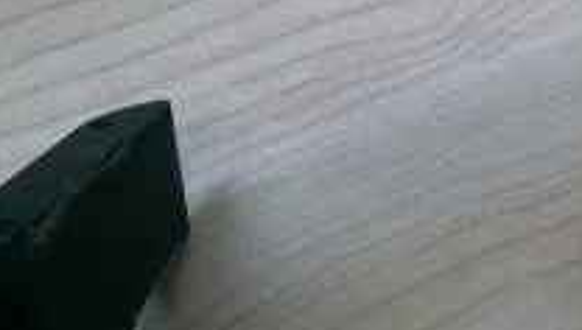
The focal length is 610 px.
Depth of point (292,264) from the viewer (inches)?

3.9

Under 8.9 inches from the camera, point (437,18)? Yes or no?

yes

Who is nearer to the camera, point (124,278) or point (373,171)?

point (124,278)

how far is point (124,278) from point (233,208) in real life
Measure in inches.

1.1

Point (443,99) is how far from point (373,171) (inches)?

0.7

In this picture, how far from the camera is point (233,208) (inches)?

4.1

